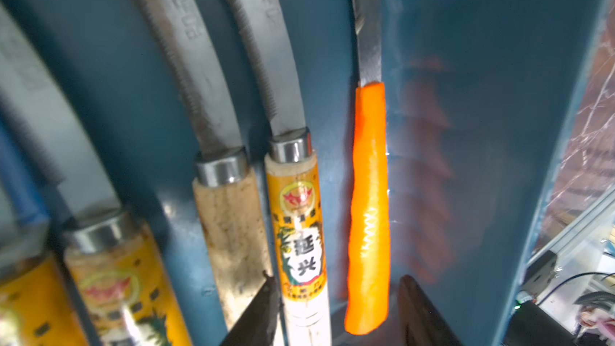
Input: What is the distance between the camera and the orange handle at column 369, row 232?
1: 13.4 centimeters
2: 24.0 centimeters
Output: 1
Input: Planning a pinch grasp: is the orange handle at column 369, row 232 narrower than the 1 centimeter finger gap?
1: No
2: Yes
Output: 1
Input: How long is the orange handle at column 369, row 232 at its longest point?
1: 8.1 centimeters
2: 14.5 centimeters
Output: 2
